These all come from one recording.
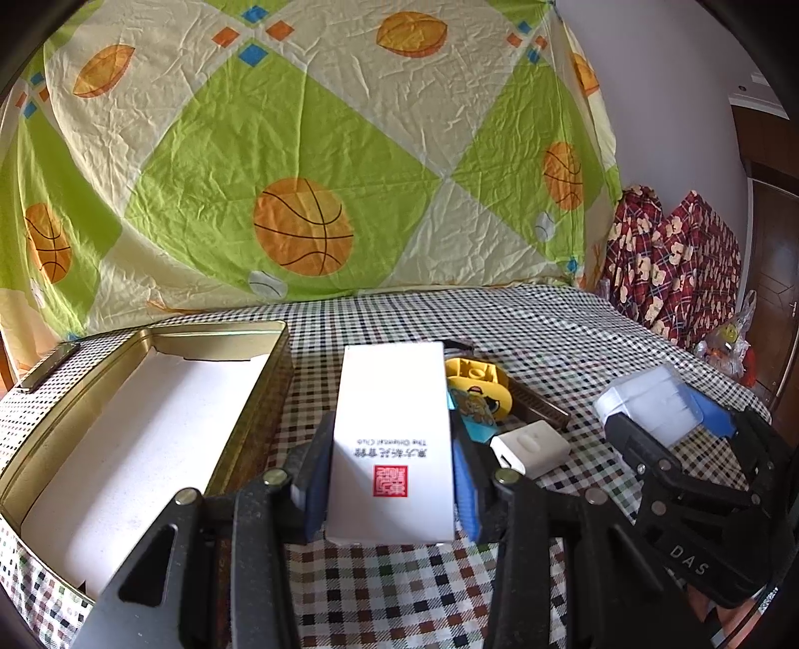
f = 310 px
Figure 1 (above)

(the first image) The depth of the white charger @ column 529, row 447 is 17.7 cm.
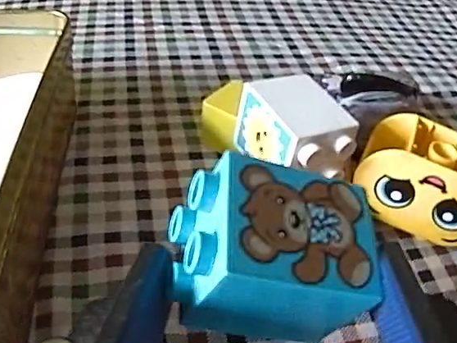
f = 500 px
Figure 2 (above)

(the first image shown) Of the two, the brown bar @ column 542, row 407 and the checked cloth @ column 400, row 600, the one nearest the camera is the checked cloth.
